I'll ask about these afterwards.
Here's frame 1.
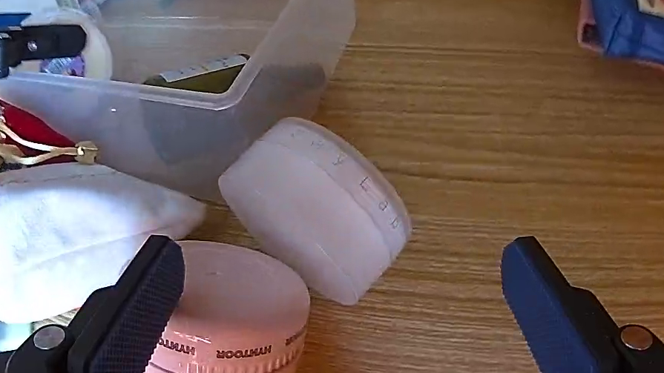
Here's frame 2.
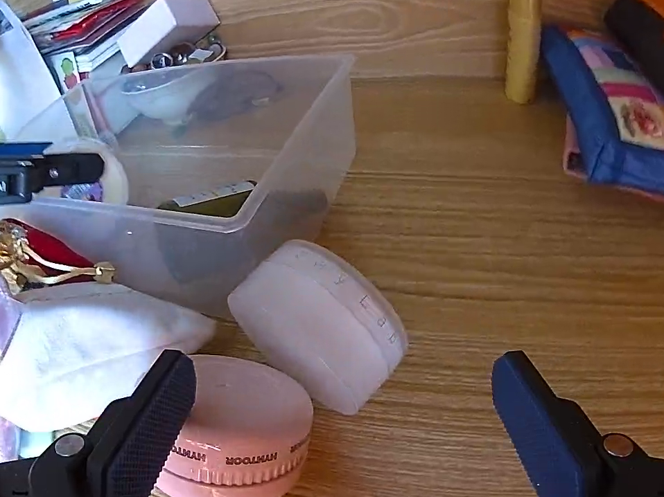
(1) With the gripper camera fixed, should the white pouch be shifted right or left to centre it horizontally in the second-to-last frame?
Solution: Right
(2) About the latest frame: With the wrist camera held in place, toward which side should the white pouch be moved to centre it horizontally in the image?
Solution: Right
